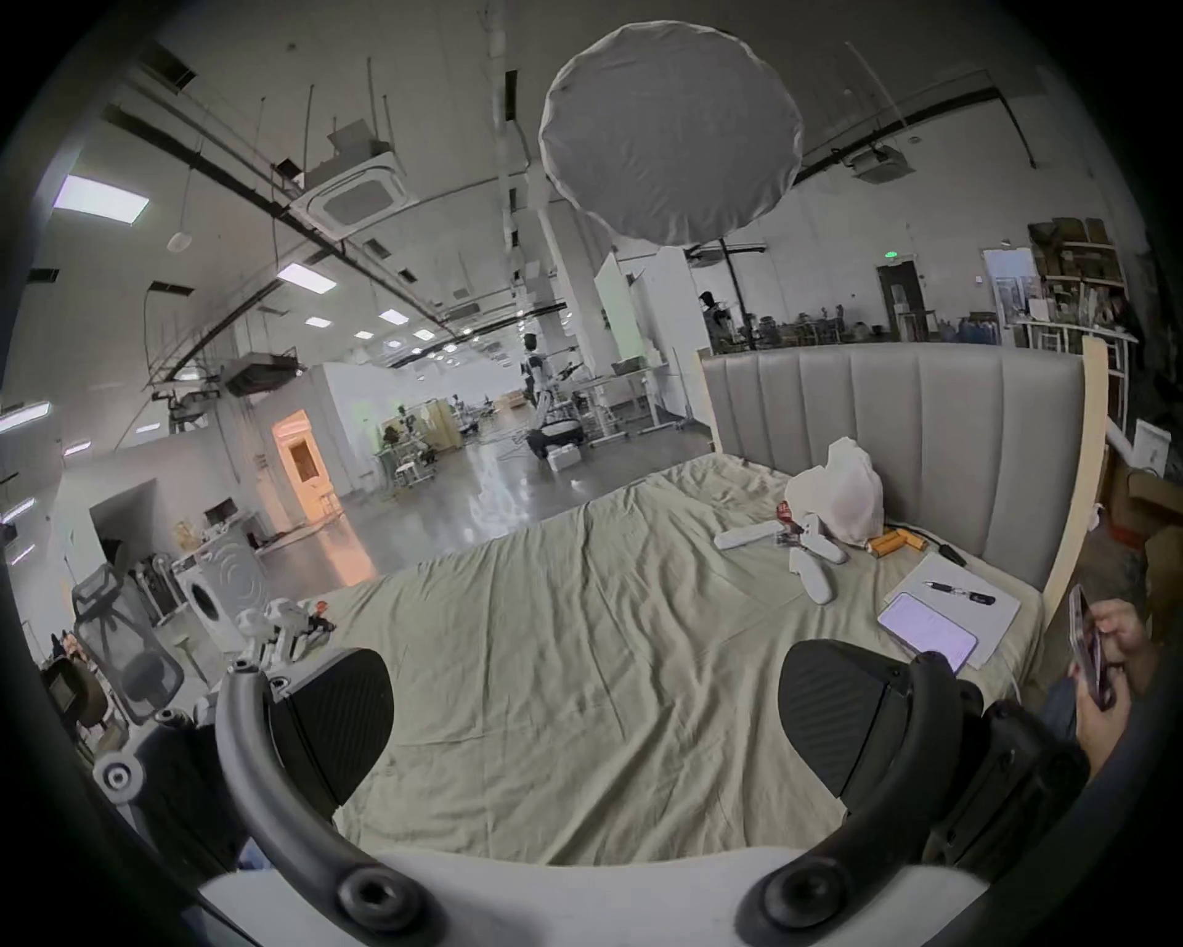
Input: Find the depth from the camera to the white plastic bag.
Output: 20.8 inches.
